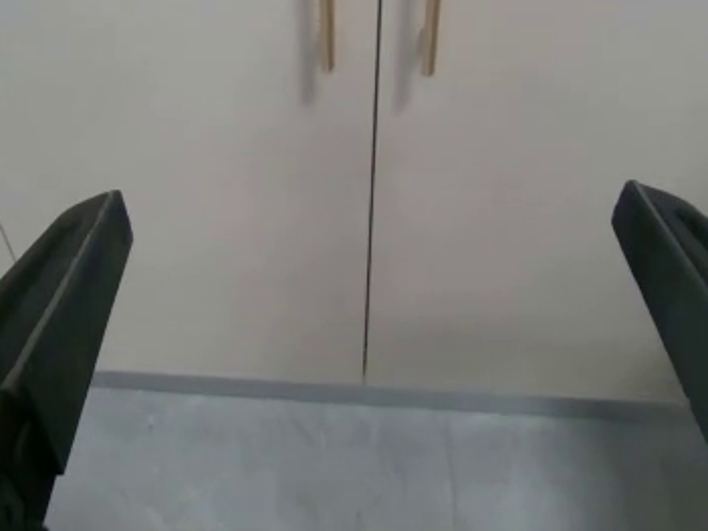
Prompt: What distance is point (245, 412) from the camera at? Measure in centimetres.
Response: 93.3 cm

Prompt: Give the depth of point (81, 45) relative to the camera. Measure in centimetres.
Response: 54.0 cm

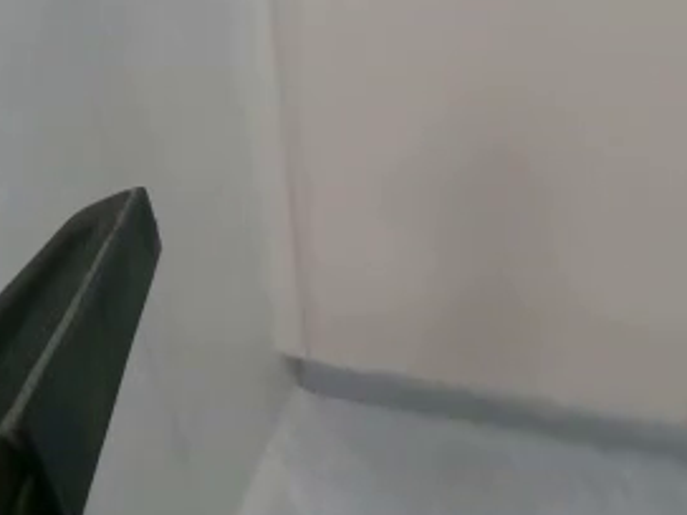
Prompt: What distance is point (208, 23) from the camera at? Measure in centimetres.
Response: 62.5 cm

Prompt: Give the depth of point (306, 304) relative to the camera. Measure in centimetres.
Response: 83.4 cm

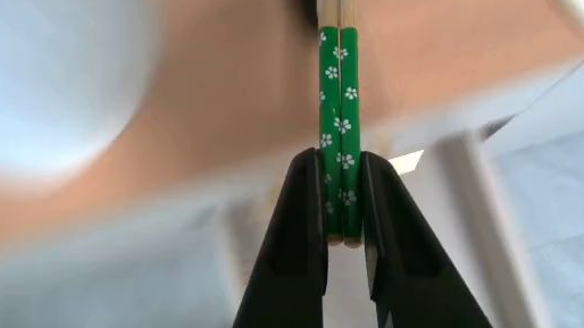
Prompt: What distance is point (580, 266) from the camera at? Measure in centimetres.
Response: 80.2 cm

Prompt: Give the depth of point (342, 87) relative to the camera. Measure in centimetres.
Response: 15.3 cm

